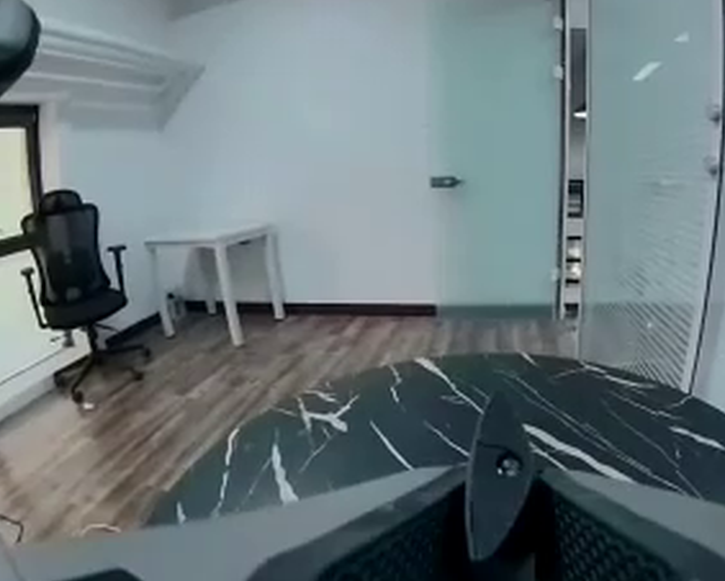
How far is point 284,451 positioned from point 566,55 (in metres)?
2.649

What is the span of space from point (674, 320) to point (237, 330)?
274.0cm

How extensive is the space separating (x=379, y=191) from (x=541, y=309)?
58.00 inches

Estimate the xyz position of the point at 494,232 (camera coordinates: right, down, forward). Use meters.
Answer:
(0.899, -0.410, 2.583)

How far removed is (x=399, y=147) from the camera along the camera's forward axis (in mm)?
2654

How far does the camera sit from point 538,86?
2.175 meters

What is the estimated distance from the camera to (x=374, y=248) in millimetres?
2949

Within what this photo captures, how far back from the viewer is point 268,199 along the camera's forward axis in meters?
3.149

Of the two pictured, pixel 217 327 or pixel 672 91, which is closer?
pixel 672 91

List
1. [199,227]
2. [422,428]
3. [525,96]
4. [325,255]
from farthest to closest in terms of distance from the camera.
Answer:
1. [199,227]
2. [325,255]
3. [525,96]
4. [422,428]

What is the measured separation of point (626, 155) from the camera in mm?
946

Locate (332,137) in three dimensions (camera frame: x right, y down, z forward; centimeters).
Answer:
(-25.3, -109.1, 281.4)

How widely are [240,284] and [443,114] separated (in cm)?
213.3

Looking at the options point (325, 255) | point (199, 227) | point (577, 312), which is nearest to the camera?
point (577, 312)

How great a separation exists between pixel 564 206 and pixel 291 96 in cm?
214.8

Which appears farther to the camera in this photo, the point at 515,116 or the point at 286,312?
the point at 286,312

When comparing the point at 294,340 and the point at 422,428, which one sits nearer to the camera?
the point at 422,428

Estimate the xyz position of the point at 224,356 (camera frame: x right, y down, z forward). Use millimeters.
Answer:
(-938, 433, 2753)

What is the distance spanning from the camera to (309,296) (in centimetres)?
327.6

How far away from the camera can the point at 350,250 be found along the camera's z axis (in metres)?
3.022

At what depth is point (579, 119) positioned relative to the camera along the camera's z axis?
213.0cm

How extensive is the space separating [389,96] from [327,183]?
771mm

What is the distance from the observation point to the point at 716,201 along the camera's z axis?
47.2 cm
